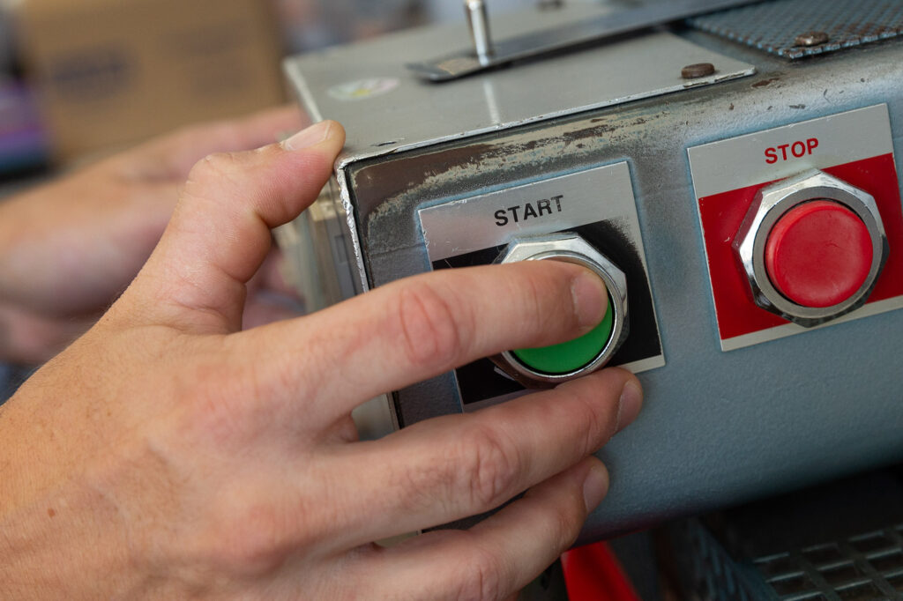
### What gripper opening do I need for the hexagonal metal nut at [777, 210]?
about 3.7 cm

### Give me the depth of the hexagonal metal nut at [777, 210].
about 31.8 cm

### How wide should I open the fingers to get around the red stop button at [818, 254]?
about 2.6 cm

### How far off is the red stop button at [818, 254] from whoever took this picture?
about 31.6 cm

